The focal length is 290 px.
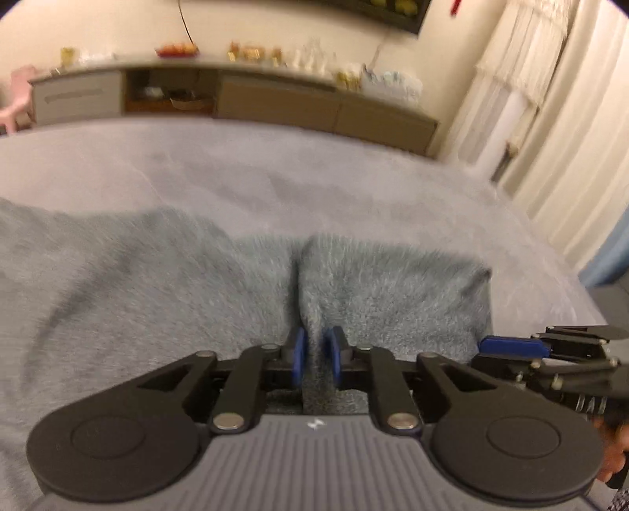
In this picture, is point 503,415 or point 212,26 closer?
point 503,415

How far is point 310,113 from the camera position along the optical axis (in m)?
1.21

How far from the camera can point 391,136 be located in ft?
4.53

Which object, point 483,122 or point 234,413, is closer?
point 234,413

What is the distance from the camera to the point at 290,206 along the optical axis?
30.7 centimetres

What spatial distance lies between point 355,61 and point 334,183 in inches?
55.46

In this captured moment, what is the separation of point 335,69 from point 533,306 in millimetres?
1495

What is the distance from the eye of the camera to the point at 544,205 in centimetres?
131.3

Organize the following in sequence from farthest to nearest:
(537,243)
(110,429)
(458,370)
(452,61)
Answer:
(452,61) → (537,243) → (458,370) → (110,429)

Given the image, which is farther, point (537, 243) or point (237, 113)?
point (237, 113)

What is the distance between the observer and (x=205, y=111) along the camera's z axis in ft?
3.82

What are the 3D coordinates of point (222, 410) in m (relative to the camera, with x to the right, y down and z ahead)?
(-0.023, 0.035, 0.064)

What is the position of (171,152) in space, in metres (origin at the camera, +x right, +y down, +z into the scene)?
(-0.185, -0.147, 0.322)

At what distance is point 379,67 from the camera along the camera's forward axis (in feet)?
4.45

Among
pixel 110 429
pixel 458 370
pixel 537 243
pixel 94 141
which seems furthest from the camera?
pixel 537 243

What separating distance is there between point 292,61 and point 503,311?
57.76 inches

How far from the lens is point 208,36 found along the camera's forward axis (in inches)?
41.98

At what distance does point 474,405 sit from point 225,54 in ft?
5.44

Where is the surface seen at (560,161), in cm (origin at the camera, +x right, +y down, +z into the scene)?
(138.3, -60.9, 116.2)

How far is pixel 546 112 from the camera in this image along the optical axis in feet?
3.72

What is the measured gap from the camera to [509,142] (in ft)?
4.50

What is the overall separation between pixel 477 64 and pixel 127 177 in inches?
72.40

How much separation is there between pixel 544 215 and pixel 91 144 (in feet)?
6.38
